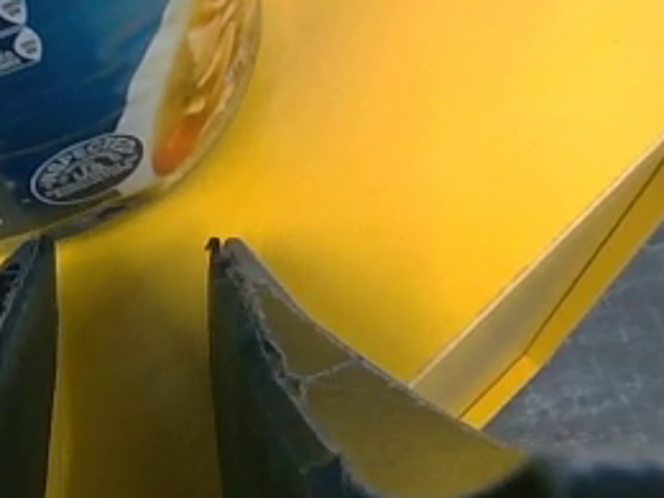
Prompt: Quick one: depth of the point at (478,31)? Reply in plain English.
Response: Around 6.8 inches.

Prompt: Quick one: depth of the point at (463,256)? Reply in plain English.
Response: Around 6.2 inches.

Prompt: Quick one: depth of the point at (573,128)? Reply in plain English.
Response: Around 6.5 inches.

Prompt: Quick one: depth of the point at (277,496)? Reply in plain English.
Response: Around 3.1 inches.

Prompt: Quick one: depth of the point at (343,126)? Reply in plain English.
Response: Around 6.5 inches.

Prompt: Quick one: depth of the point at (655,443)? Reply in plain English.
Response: Around 19.6 inches.

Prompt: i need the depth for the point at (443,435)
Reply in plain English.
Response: The point at (443,435) sits about 3.3 inches away.

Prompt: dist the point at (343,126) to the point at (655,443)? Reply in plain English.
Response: Approximately 14.9 inches.

